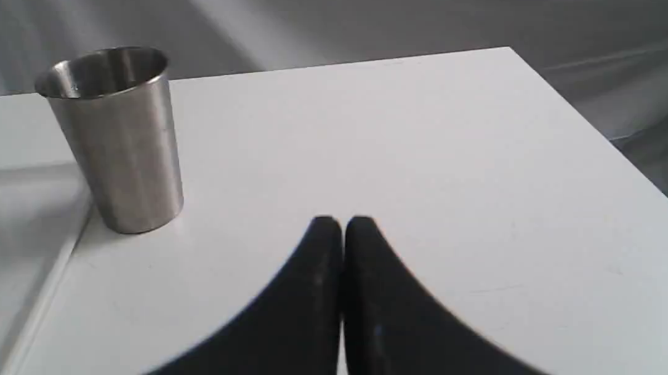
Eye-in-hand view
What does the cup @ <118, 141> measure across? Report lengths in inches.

~2.9 in

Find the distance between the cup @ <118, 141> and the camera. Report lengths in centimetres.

~37.5 cm

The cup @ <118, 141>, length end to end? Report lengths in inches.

~5.6 in

